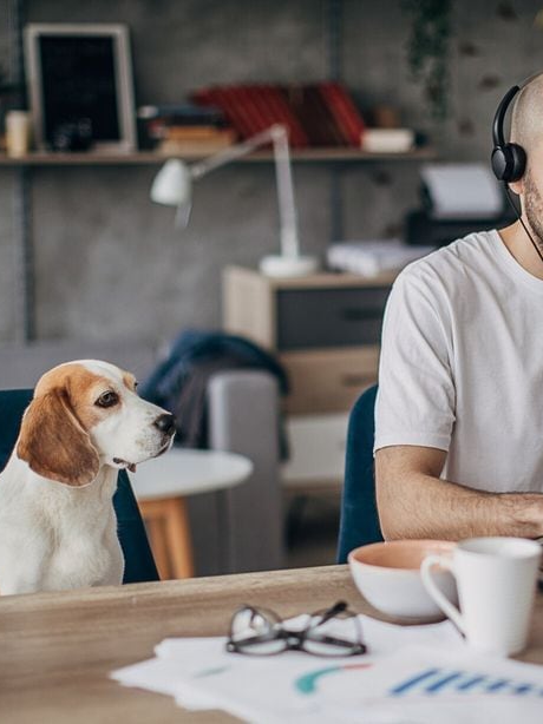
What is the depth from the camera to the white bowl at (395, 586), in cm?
119.9
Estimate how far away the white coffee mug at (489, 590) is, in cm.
110.4
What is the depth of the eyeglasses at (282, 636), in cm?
116.3
